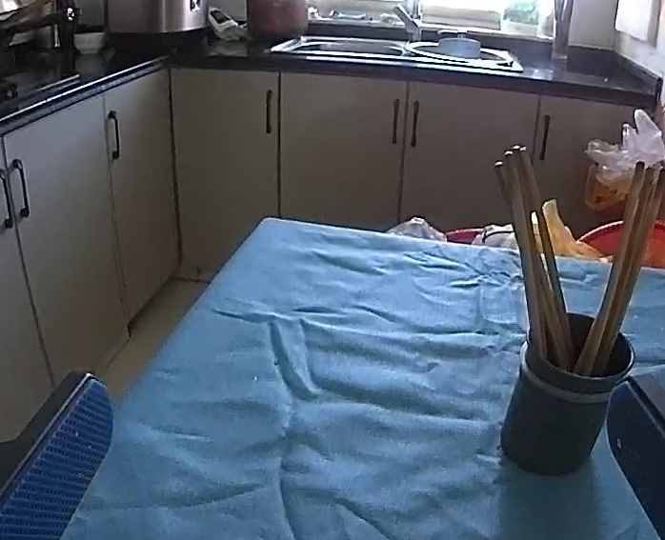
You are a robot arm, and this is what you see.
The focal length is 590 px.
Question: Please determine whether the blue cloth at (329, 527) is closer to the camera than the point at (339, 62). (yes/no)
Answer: yes

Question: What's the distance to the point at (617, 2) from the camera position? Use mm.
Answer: It's about 1692mm away.

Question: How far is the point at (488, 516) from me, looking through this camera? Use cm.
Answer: 38cm or so.

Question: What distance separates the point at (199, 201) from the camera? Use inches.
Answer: Depth: 73in.

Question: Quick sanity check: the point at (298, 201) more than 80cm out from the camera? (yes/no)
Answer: yes

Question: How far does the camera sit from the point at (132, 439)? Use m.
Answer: It's about 0.42m away.

